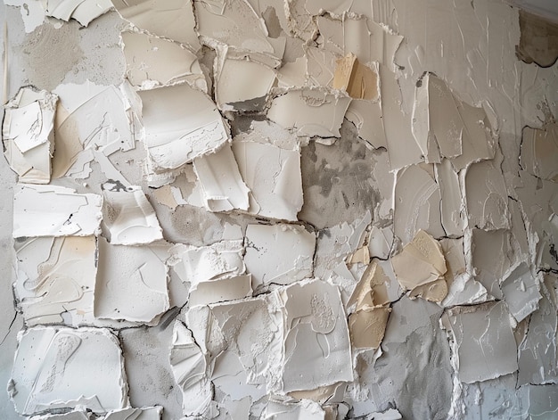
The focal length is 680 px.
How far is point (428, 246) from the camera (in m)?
1.62
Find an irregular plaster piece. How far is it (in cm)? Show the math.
Location: (68, 370)
Edges: (12, 370), (125, 373)
Size in pixels = sqrt((125 - 12)^2 + (373 - 370)^2) = 113 px
True size: about 21.0 cm
Depth = focal length * true size / size in pixels = 680 * 21.0 / 113 = 126.4 cm
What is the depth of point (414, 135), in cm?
164.1
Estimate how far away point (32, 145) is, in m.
1.29
